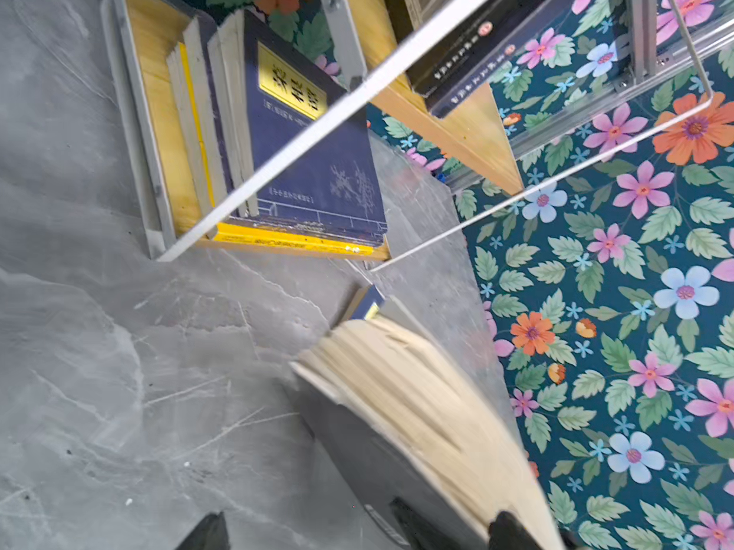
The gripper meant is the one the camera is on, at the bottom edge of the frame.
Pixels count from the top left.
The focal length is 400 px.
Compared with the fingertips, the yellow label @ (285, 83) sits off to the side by 5.6 centimeters to the left.
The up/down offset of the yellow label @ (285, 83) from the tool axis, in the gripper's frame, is 9.8 centimeters up.
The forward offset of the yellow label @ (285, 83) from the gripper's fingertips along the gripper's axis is 29.0 centimeters.
